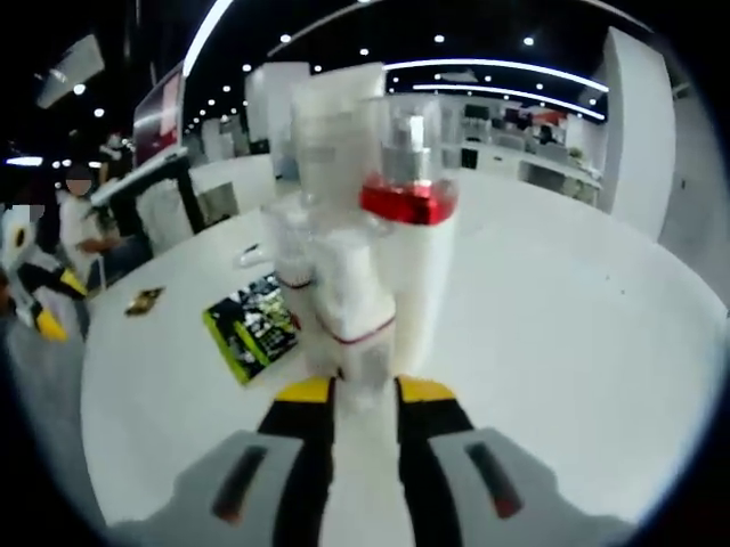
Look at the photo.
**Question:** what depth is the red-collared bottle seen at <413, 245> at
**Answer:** I'd estimate 8.8 centimetres.

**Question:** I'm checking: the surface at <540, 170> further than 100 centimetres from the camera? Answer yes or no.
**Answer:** yes

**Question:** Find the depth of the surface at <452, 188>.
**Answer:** Maybe 8.8 centimetres.

